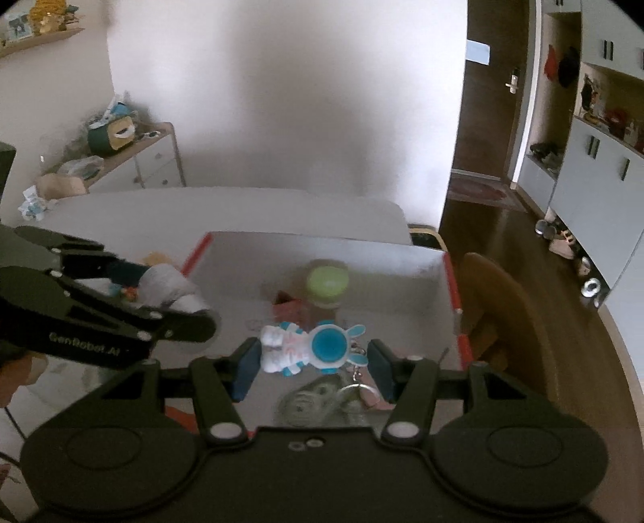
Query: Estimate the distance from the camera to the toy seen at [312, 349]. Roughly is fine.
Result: The camera is separated from the toy seen at [312, 349] by 13 centimetres.
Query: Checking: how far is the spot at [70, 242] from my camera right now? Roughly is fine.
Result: The range from the camera to the spot at [70, 242] is 16 centimetres.
